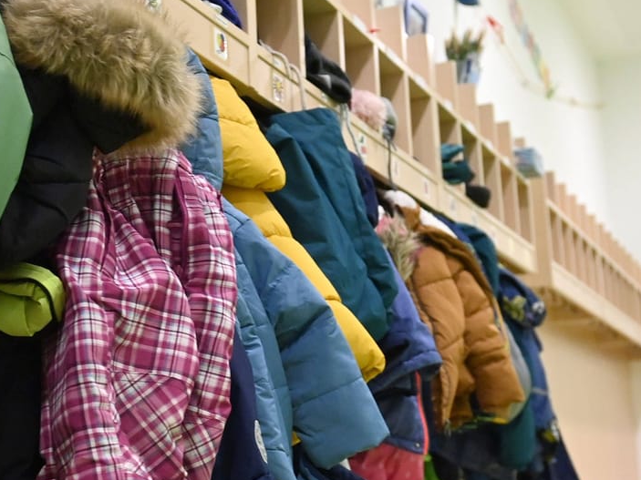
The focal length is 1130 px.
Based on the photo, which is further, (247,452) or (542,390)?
(542,390)

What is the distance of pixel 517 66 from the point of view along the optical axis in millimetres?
6457

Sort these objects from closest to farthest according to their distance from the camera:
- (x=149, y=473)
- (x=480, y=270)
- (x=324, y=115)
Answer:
(x=149, y=473), (x=324, y=115), (x=480, y=270)

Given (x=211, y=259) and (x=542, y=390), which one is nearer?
(x=211, y=259)

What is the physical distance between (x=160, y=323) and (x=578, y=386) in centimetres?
523

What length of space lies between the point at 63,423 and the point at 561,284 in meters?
3.96

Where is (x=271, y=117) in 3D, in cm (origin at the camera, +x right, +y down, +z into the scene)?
(-11, -27, 254)

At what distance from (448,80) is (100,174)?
95.1 inches

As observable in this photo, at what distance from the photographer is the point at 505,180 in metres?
4.57

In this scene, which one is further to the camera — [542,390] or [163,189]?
[542,390]

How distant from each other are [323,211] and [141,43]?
0.96 meters

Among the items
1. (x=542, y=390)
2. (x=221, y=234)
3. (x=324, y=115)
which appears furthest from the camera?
(x=542, y=390)

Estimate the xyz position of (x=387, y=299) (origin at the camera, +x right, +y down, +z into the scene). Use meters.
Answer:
(0.13, 0.13, 2.43)

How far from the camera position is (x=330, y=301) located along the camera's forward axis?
84.0 inches

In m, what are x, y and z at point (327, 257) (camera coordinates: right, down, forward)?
(0.01, 0.04, 2.31)

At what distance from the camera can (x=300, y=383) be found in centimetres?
186

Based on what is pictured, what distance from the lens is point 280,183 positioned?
2.18m

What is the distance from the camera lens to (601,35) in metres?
8.77

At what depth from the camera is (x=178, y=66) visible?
4.92ft

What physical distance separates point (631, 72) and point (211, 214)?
313 inches

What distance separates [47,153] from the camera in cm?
140

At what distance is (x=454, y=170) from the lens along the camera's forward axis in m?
3.82

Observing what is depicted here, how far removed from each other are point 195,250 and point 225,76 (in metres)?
0.76
